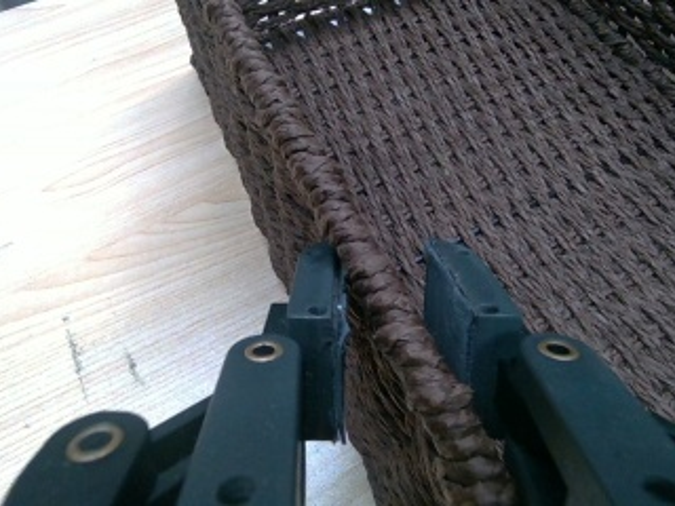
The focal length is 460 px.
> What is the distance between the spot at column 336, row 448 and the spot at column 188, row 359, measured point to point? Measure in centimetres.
I get 7.3cm.
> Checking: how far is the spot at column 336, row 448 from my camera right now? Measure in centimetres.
17.9cm.
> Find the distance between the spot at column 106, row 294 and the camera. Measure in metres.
0.213m from the camera.
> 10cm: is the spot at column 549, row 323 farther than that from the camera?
yes
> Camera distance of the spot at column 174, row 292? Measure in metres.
Around 0.213m.
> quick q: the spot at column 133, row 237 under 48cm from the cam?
yes
